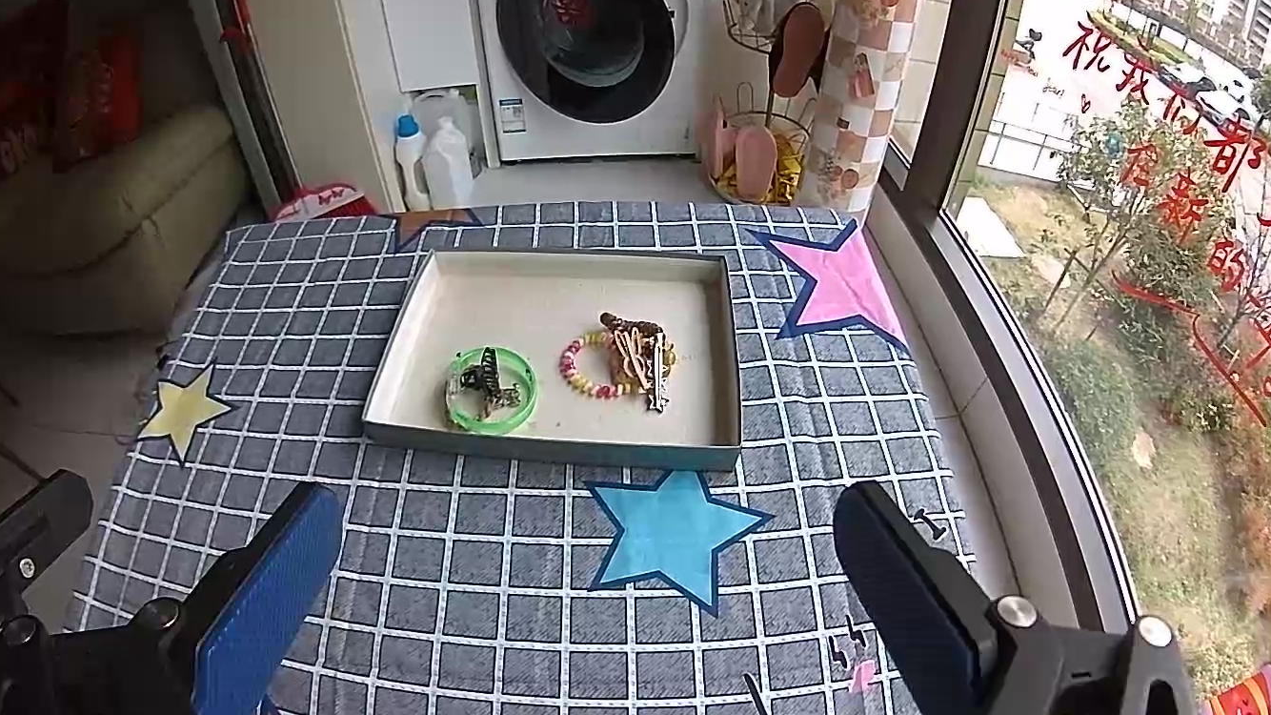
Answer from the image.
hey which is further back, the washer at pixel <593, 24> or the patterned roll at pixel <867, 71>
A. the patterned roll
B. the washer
B.
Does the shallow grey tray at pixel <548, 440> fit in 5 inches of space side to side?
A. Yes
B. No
B.
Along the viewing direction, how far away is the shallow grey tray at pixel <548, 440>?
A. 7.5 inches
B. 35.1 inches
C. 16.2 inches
C.
